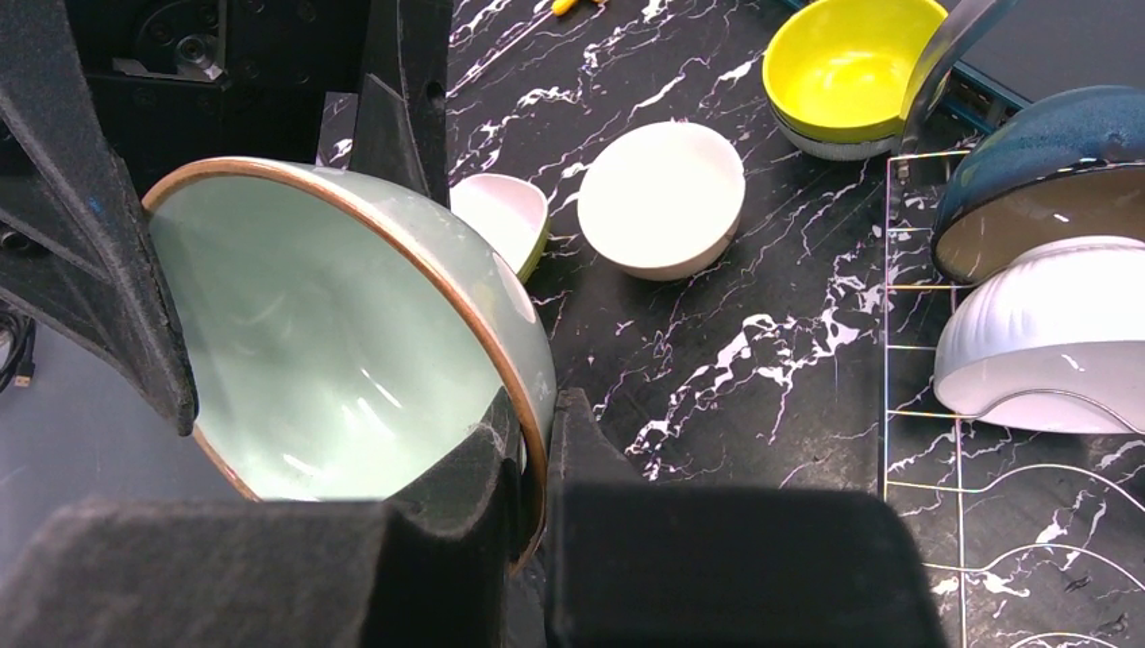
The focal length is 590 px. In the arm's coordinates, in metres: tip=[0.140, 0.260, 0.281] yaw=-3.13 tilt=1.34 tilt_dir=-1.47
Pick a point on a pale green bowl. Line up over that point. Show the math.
Pale green bowl: at (359, 320)
Spot straight below the gripper: (542, 399)
Error right in the picture ≈ -0.053 m
Error up in the picture ≈ 0.028 m
Picture right, in the arm's axes = (cos(yaw), sin(yaw)) = (cos(-3.13), sin(-3.13)) = (-1.000, -0.012)
Picture up, in the arm's axes = (-sin(yaw), cos(yaw)) = (0.012, -1.000)
Move = error right × picture right + error up × picture up = -0.053 × (-1.000, -0.012) + 0.028 × (0.012, -1.000) = (0.053, -0.027) m
New position = tip + move = (0.140, 0.260) + (0.053, -0.027) = (0.193, 0.233) m
Distance to move = √(0.053² + (-0.027)²) = 0.059 m
Already lined up (within 0.02 m)? 0.059 ≥ 0.02, so no
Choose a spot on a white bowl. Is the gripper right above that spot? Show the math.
White bowl: at (662, 188)
Spot straight below the gripper: (542, 399)
Error right in the picture ≈ -0.002 m
Error up in the picture ≈ 0.243 m
Picture right, in the arm's axes = (cos(yaw), sin(yaw)) = (cos(-3.13), sin(-3.13)) = (-1.000, -0.012)
Picture up, in the arm's axes = (-sin(yaw), cos(yaw)) = (0.012, -1.000)
Move = error right × picture right + error up × picture up = -0.002 × (-1.000, -0.012) + 0.243 × (0.012, -1.000) = (0.005, -0.243) m
New position = tip + move = (0.140, 0.260) + (0.005, -0.243) = (0.145, 0.017) m
Distance to move = √(0.005² + (-0.243)²) = 0.243 m
Lined up (within 0.02 m)? 0.243 ≥ 0.02, so no
